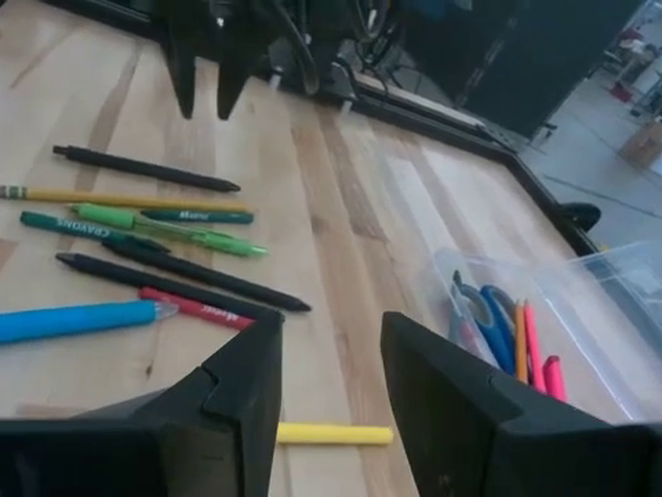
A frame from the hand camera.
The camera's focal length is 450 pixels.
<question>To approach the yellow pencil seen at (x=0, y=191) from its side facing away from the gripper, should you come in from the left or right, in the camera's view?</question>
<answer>left</answer>
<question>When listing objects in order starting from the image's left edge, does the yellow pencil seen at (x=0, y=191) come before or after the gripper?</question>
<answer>before</answer>
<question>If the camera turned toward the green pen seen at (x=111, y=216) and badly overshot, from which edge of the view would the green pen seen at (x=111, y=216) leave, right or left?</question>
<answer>right</answer>
